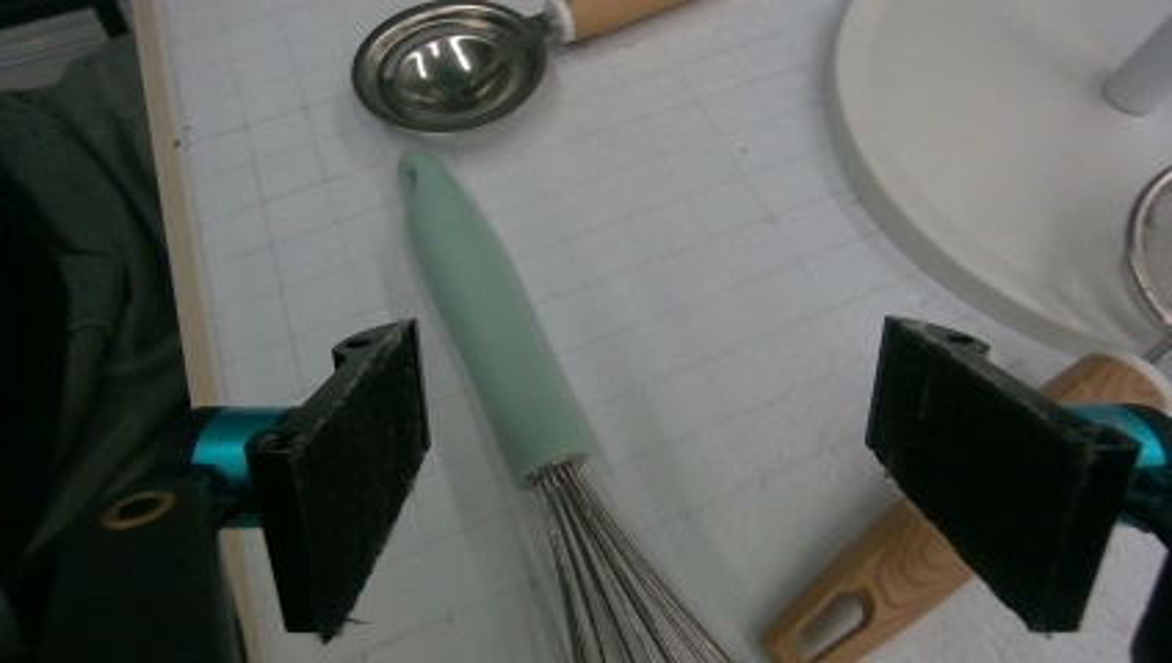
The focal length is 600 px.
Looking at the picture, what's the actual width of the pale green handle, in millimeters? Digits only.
27

